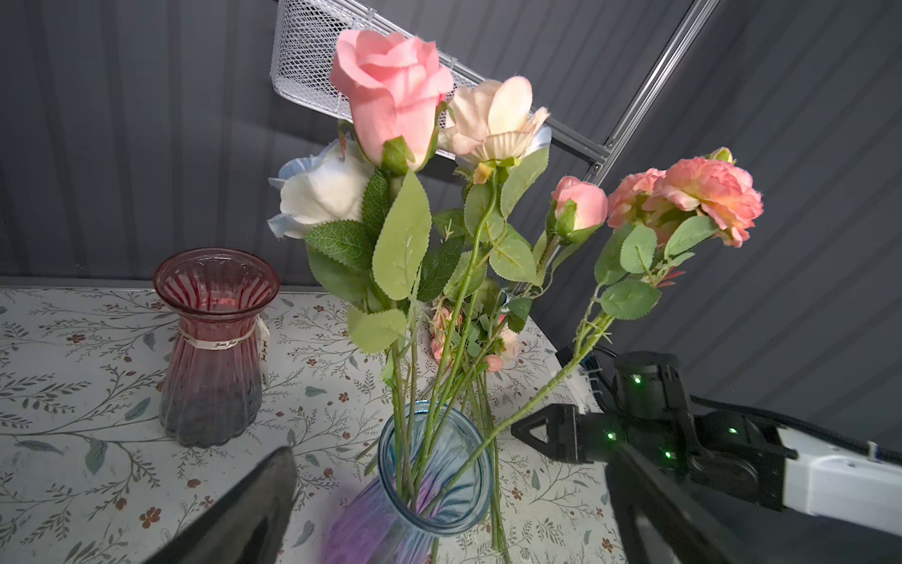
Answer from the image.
how far forward must the claw go to be level with the pink rose at pixel <391, 92> Answer: 102 mm
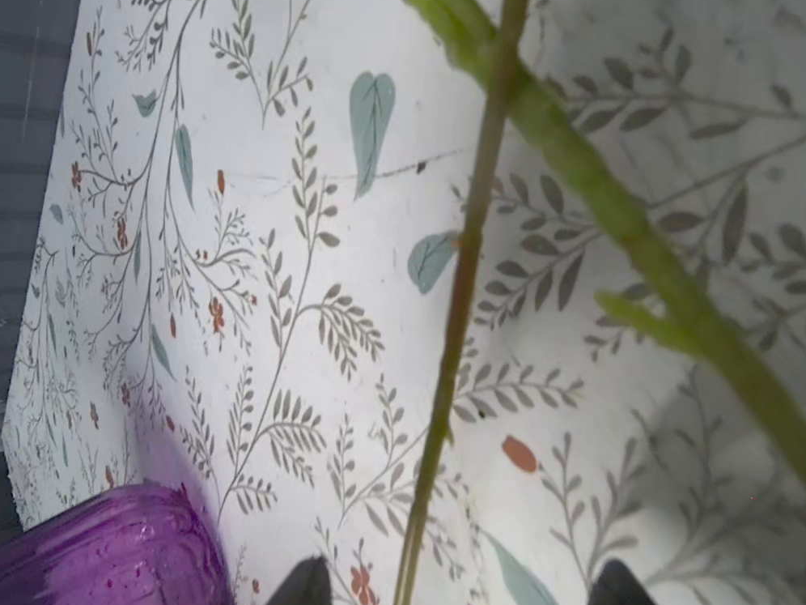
how far forward must the claw go to be level with the thin stem at pixel <451, 327> Answer: 54 mm
